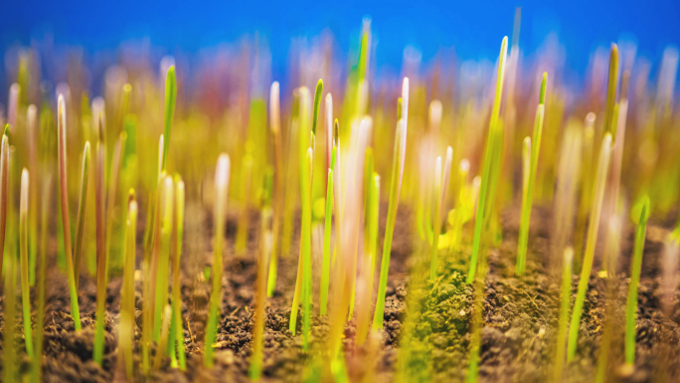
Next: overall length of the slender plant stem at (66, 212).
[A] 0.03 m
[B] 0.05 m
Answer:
[B] 0.05 m
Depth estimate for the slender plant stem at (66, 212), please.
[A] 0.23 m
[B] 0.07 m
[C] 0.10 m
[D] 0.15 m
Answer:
[C] 0.10 m
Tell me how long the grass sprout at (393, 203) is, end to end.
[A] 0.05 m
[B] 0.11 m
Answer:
[A] 0.05 m
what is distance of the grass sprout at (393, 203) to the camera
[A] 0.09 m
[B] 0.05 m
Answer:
[A] 0.09 m
